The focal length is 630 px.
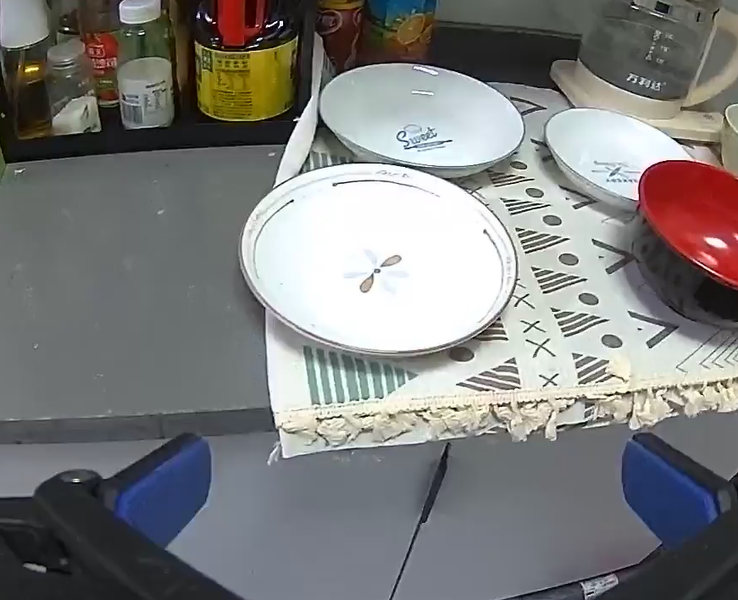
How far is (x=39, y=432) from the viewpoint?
36.4 cm

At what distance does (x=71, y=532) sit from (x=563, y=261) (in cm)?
46.7

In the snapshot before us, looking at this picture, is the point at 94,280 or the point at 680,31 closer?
the point at 94,280

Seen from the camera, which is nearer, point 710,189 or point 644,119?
point 710,189

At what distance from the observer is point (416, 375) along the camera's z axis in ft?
1.307

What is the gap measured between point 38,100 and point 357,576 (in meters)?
0.589

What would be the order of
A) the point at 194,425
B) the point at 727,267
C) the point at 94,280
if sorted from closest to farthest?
1. the point at 194,425
2. the point at 94,280
3. the point at 727,267

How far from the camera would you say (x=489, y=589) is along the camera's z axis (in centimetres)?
79.6

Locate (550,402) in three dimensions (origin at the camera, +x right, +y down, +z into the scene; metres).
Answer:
(0.121, 0.069, 0.411)

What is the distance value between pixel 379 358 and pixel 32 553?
32.4cm

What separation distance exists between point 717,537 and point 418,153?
20.97 inches

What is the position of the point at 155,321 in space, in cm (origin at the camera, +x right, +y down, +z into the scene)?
(-14.8, 1.5, 42.1)

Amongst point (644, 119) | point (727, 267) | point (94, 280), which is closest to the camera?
point (94, 280)

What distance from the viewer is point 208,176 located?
539 millimetres

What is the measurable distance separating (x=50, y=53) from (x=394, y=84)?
0.345 m

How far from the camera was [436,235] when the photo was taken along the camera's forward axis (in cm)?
48.8

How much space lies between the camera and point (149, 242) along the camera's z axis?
475 millimetres

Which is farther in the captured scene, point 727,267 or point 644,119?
point 644,119

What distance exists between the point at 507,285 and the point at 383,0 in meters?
0.374

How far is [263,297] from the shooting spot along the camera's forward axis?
400mm

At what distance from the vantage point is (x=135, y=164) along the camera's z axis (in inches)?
21.48

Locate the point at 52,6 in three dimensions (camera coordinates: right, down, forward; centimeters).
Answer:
(-30.1, -27.0, 49.3)

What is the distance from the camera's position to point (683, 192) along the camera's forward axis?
1.631 feet
